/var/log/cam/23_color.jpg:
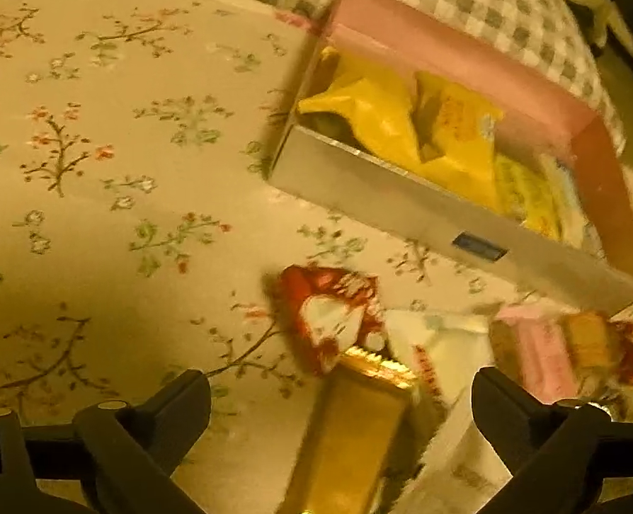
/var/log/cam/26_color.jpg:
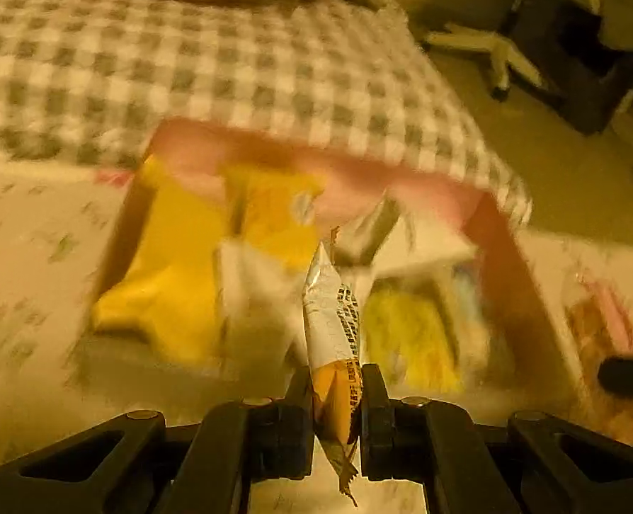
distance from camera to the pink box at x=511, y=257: 34.5 cm
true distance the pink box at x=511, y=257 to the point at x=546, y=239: 13.1 cm
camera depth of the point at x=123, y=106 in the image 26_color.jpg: 34.1 cm
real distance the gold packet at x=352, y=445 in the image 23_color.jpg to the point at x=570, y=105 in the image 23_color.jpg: 35.6 cm
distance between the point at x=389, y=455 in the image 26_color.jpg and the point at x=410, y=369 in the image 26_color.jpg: 16.5 cm
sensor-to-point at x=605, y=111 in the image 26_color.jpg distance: 171.4 cm
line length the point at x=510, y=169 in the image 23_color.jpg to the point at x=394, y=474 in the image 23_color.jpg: 21.0 cm
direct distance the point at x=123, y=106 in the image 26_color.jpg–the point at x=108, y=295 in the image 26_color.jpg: 17.3 cm
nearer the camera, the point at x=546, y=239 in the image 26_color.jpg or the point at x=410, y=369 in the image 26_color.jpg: the point at x=410, y=369 in the image 26_color.jpg
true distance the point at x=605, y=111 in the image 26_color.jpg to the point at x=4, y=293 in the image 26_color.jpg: 200.0 cm
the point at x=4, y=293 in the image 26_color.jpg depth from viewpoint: 25.2 cm
